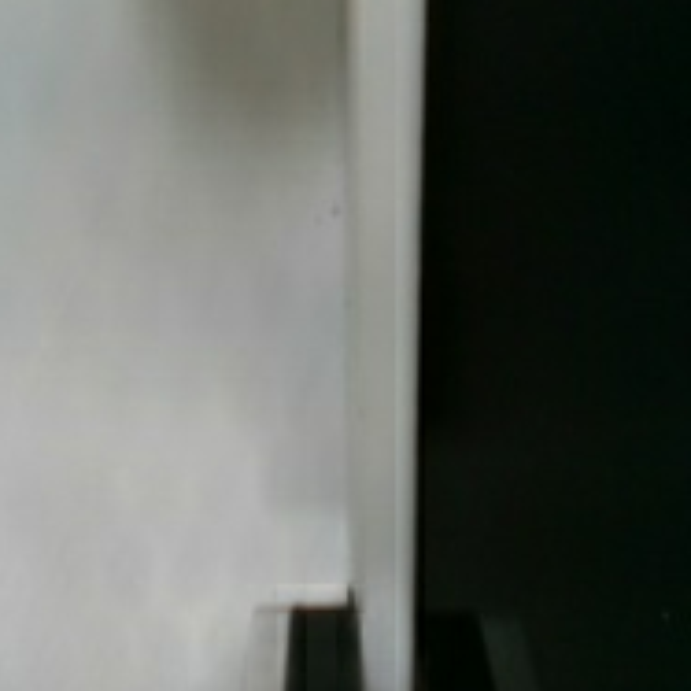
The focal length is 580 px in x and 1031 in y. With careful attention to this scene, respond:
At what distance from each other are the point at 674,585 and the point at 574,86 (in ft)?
0.190

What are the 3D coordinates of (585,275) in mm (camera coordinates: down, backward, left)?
(-7, -98, -40)

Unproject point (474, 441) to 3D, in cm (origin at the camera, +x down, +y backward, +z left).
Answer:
(0.9, -10.3, -2.3)

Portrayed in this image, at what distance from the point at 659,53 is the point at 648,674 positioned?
6.6 cm

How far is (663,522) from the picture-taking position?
10.8cm

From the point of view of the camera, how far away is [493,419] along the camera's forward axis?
0.102m

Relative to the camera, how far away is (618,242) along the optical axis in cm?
9.7

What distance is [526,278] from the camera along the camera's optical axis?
0.319ft

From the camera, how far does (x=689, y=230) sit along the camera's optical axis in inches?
3.83

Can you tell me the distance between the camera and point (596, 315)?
0.099 m

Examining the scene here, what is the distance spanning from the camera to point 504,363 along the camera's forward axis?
10.0 centimetres

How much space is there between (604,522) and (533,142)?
0.140ft

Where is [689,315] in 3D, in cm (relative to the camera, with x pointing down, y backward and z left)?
(-0.3, -10.0, -5.9)

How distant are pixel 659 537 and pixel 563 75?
0.053 m

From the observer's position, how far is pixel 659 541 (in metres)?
0.109

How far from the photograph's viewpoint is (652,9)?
0.090m
